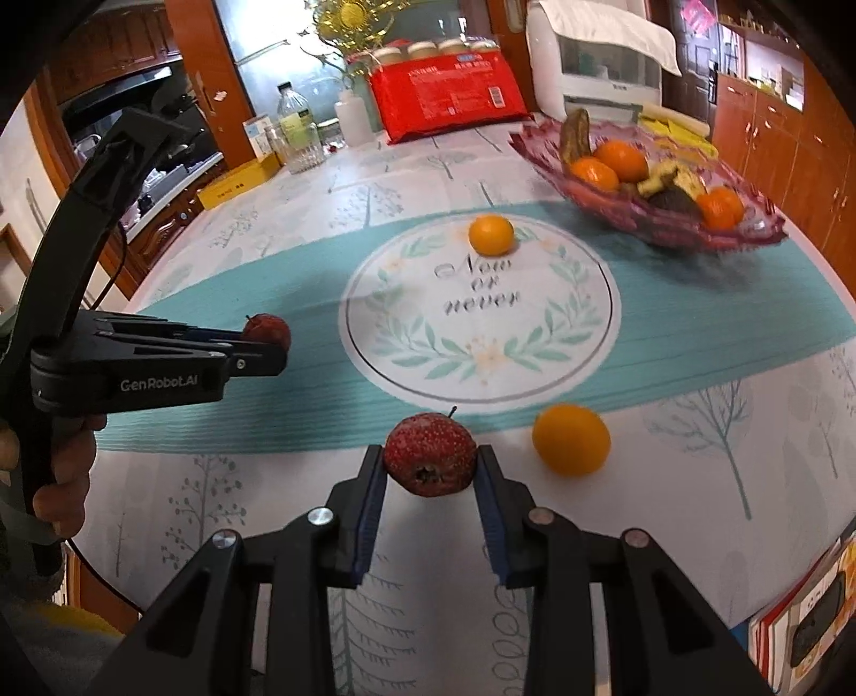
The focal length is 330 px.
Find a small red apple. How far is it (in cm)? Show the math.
Location: (429, 453)
Opposite edges: (383, 454), (475, 454)
Size in pixels = 475 - 383 = 92 px
Physical size ~ 3.1 cm
Depth = focal length * physical size / size in pixels = 330 * 3.1 / 92 = 11.1 cm
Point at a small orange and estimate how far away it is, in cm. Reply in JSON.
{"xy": [589, 170], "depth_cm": 18.8}
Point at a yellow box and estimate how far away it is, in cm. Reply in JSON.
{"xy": [245, 177], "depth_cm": 52.4}
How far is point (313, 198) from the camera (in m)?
0.398
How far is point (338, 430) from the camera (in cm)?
17.7
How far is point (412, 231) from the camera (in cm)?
28.5
